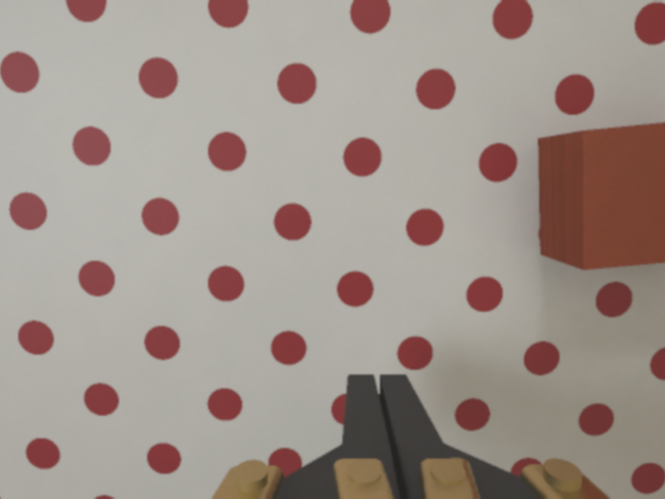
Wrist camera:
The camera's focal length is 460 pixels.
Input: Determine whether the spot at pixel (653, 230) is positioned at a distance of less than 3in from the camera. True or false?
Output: false
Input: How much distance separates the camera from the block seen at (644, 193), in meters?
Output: That's 0.098m.
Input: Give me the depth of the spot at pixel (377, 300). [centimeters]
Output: 12.1cm or so.
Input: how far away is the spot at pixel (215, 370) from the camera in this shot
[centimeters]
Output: About 12.3cm from the camera.
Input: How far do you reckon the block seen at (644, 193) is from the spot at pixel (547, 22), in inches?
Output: Straight line: 1.8in.
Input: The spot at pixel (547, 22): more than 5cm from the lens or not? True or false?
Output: true
